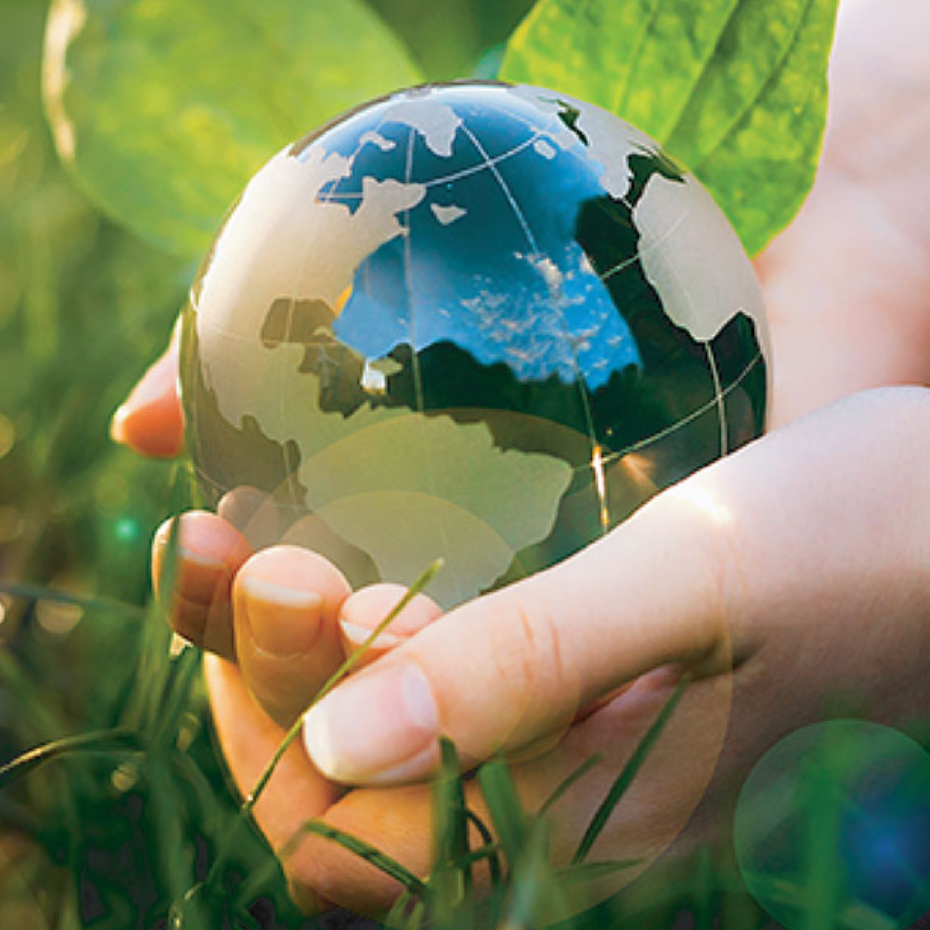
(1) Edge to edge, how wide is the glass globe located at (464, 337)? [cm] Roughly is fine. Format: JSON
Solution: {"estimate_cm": 8}
